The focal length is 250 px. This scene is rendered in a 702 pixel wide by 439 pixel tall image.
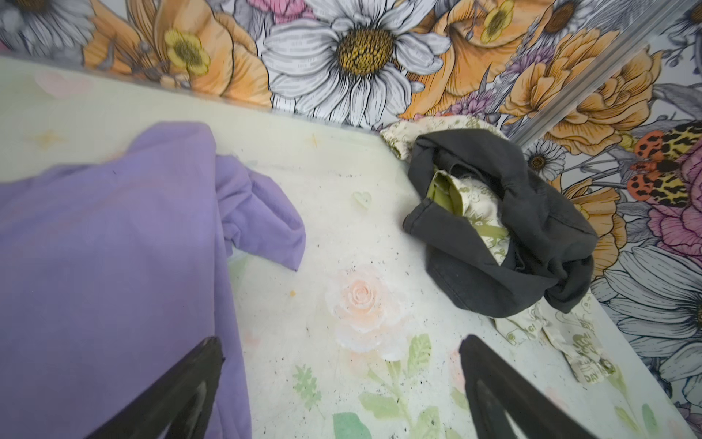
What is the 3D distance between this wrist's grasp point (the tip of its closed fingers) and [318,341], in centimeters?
18.5

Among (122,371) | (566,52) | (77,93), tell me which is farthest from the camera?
(566,52)

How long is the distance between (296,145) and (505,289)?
366 millimetres

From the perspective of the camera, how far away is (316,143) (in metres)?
0.444

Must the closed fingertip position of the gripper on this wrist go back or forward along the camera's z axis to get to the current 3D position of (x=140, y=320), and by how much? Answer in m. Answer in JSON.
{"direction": "forward", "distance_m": 0.082}

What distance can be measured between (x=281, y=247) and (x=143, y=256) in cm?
12.8

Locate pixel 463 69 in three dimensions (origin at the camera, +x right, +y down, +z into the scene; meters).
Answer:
(0.254, -0.279, 0.517)

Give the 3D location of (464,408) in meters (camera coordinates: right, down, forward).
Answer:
(0.139, 0.210, 0.281)

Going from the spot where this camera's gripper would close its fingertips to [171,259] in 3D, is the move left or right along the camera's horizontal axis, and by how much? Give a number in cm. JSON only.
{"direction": "left", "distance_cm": 13.5}

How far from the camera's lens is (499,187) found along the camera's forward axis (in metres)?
0.429

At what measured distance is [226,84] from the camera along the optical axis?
43.0cm

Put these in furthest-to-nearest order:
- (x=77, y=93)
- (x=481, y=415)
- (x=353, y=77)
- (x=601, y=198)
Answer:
(x=601, y=198), (x=353, y=77), (x=77, y=93), (x=481, y=415)

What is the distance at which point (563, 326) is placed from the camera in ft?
1.356

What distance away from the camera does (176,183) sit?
0.229 metres

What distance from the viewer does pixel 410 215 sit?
389mm

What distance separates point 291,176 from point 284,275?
150mm

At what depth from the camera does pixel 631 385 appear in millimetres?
421

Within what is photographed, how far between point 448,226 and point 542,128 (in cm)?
57.8

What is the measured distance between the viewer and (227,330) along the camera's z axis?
0.668 ft

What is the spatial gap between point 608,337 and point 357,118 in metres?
0.637

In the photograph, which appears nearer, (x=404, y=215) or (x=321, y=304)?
(x=321, y=304)

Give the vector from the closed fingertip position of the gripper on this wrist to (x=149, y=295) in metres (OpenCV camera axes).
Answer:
(-0.142, 0.007, 0.090)

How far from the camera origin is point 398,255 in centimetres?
37.3

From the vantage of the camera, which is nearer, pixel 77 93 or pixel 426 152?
pixel 77 93

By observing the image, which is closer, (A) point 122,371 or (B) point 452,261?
(A) point 122,371

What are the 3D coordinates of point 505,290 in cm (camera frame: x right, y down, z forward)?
(21.2, 9.6, 32.0)

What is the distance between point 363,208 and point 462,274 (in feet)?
0.552
